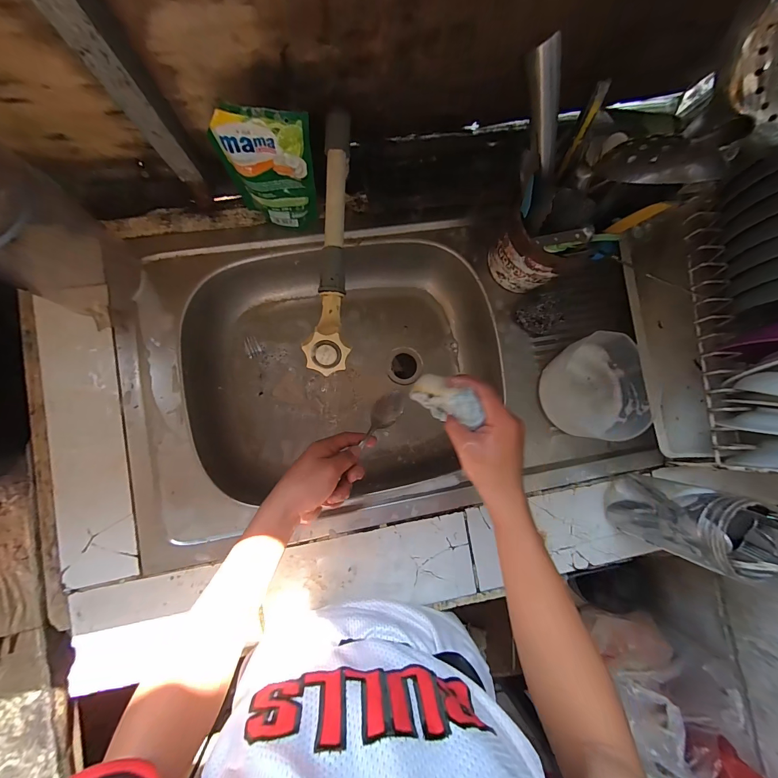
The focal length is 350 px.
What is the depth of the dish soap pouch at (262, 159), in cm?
44.0
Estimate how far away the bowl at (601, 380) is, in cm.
51.4
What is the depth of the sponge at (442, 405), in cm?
37.1
